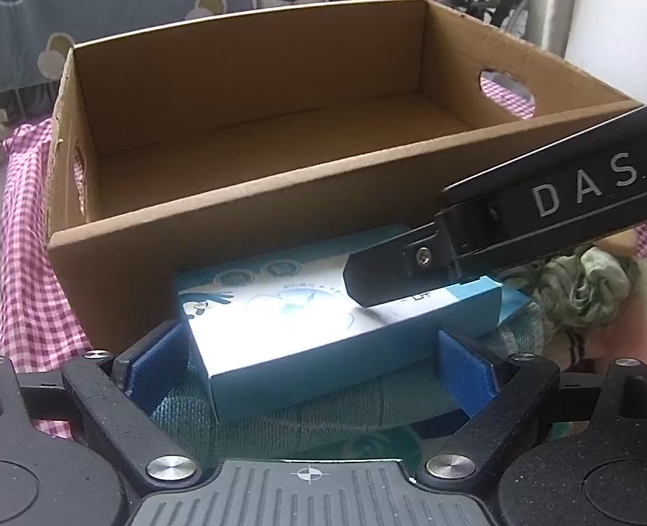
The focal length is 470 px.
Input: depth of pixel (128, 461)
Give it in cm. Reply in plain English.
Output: Maybe 6.5cm.
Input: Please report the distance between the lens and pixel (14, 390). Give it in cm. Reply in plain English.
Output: Roughly 7.7cm.
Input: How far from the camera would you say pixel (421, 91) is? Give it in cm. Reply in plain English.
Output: It's roughly 48.6cm from the lens.
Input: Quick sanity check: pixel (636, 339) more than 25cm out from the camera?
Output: No.
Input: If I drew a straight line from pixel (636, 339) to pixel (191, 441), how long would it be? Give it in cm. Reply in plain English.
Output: Estimated: 19.8cm.
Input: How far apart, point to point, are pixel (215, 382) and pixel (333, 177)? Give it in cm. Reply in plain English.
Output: roughly 9.5cm
